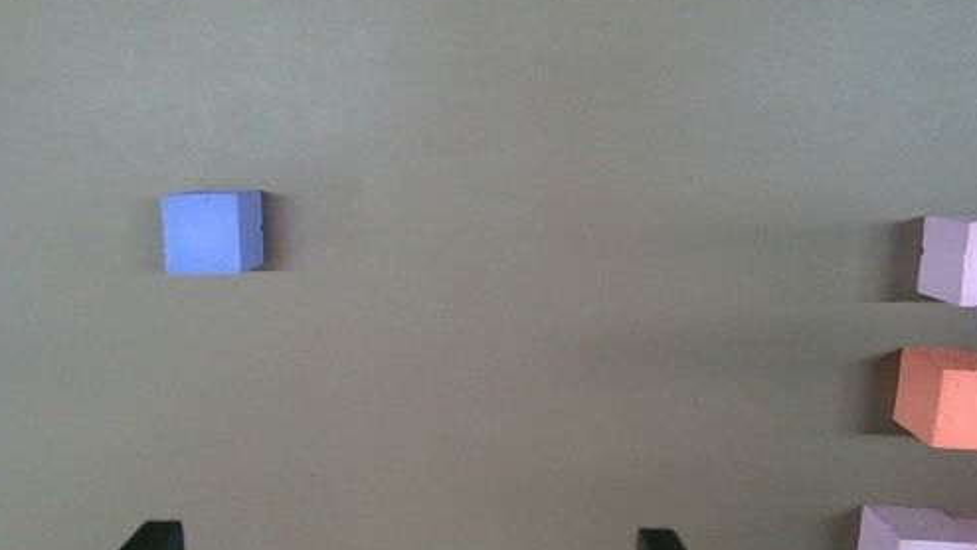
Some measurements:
Could you tell me the width of the blue block @ (212, 230) (metres)? No need to be exact. Somewhere near 0.07 meters.
Guess how far the blue block @ (212, 230) is from the lens. Report lengths in metres. No need to be exact. That's 0.57 meters.
What depth would a depth sensor at the camera report for the orange block @ (960, 398) (metres)? No need to be exact. The camera is 0.56 meters from the orange block @ (960, 398).
